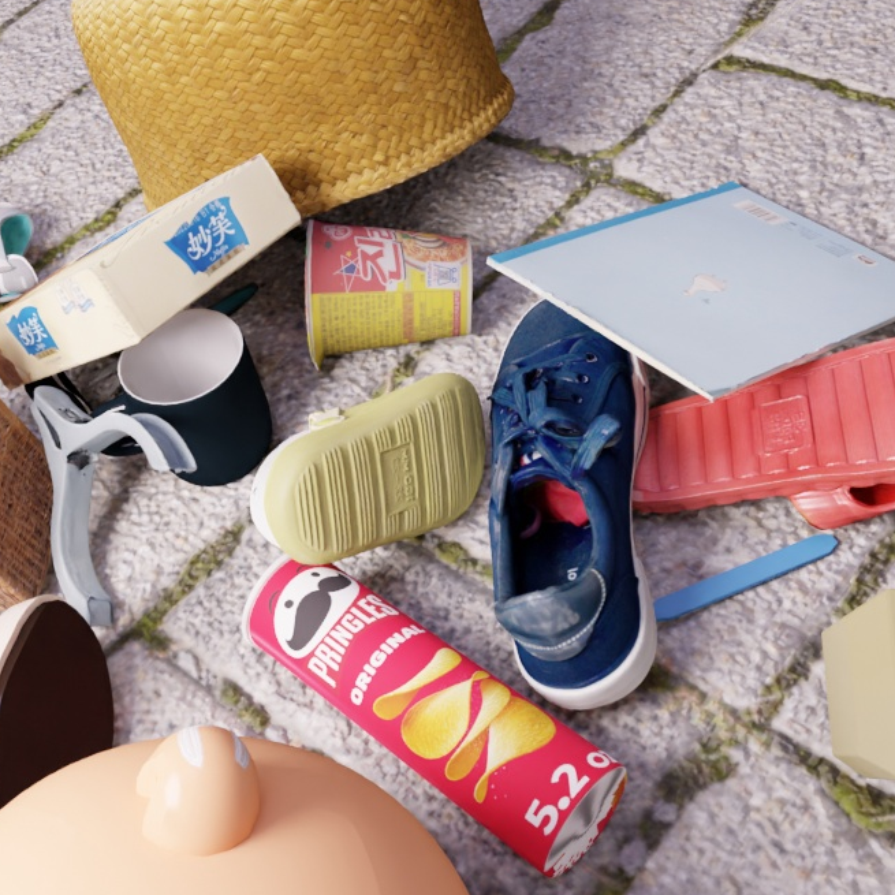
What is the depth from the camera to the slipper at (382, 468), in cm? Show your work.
Edges: (253, 519), (486, 431)
Real span parallel to the image plane ≈ 15.0 cm
Apparent span = √((486 - 253)² + (519 - 431)²) = 249 px
Focal length ≈ 1250 px
Depth = focal length · real span / apparent span = 1250 · 15.0 / 249 = 75.3 cm
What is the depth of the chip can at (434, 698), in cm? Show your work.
Edges: (255, 589), (601, 833)
Real span parallel to the image plane ≈ 23.0 cm
Apparent span = √((601 - 255)² + (833 - 589)²) = 423 px
Depth = focal length · real span / apparent span = 1250 · 23.0 / 423 = 68.0 cm
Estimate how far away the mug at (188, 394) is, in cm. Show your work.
Edges: (124, 350), (258, 464)
Real span parallel to the image plane ≈ 11.8 cm
Apparent span = √((258 - 124)² + (464 - 350)²) = 176 px
Depth = focal length · real span / apparent span = 1250 · 11.8 / 176 = 83.8 cm
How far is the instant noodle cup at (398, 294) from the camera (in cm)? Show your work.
Edges: (304, 294), (472, 294)
Real span parallel to the image plane ≈ 11.7 cm
Apparent span = 472 - 304 = 168 px
Depth = focal length · real span / apparent span = 1250 · 11.7 / 168 = 87.1 cm
